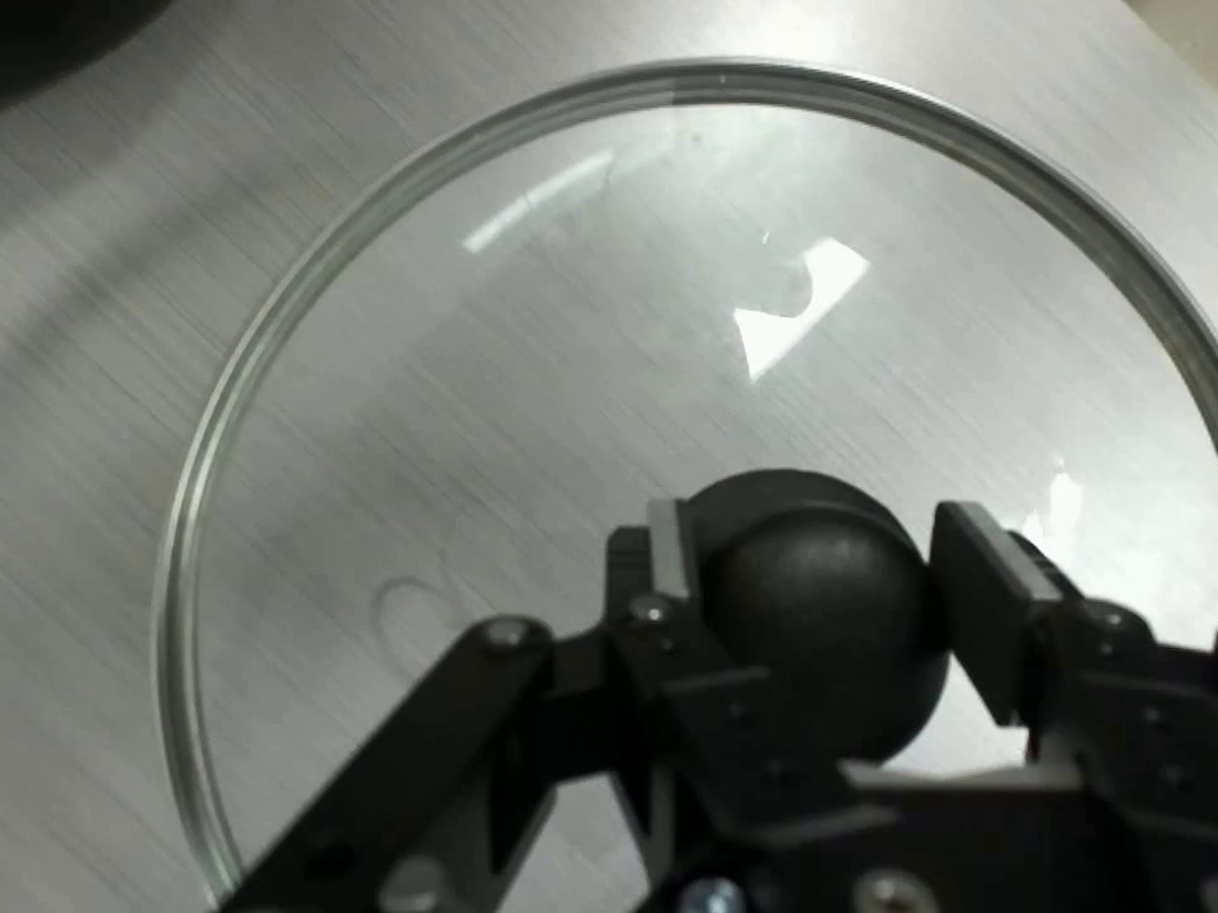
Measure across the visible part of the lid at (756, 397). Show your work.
Physical size ~ 23.1 cm
Opposite edges: (166, 545), (1182, 291)
Size in the image = sqrt((1182 - 166)**2 + (545 - 291)**2) = 1047 px
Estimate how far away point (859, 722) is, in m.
0.157
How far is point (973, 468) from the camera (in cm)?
33.9
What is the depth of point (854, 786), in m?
0.088
